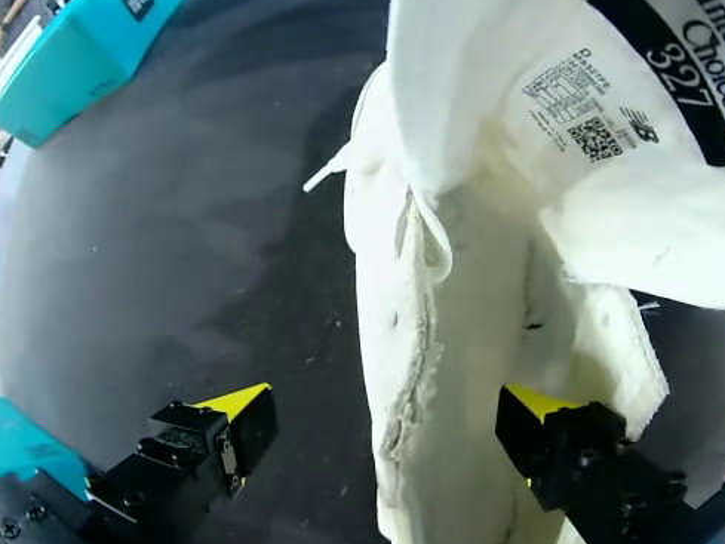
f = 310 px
(1) Pixel [180, 277] and pixel [337, 39]: which is further from the camera?
Solution: pixel [337, 39]
(2) Guess how far pixel [332, 397] is from the lens. Give it in centimetres. Round it. Just the number.
Solution: 16
(3) Estimate how far from the lens pixel [205, 249] is. Give it in centimetres. Round it. Just the number.
Solution: 19
(4) does pixel [366, 22] exceed 9.5 centimetres in distance from the camera
Solution: yes
(5) What is the distance between the camera and pixel [187, 74]? Give it in centimetres. Round it. Just the number.
Solution: 23
(6) Guess how far pixel [292, 433] is from the lens. Give it in centimetres. Round it. Just the number.
Solution: 16
(7) How distant is pixel [180, 277] from pixel [332, 397]? Give it in centimetres. Round it. Just the number.
Solution: 13
